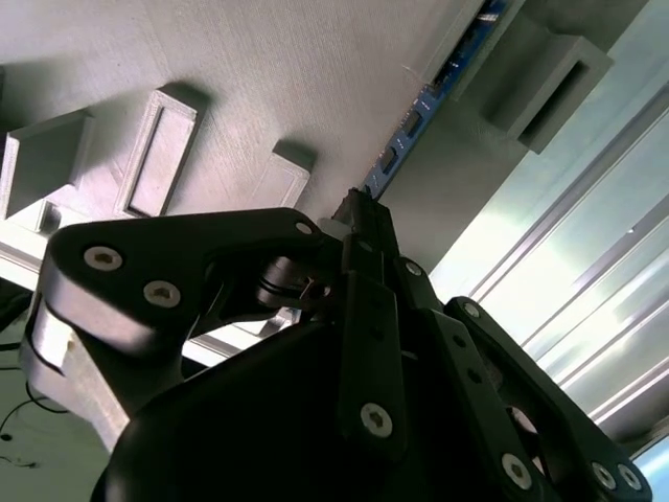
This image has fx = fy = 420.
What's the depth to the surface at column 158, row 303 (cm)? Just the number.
7.3
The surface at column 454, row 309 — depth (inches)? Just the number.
4.8
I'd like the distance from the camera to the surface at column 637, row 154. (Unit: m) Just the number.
0.172
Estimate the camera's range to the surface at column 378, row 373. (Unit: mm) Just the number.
76
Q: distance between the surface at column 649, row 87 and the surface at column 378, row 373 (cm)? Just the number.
16.5
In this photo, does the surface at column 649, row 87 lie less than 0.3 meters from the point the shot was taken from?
Yes.
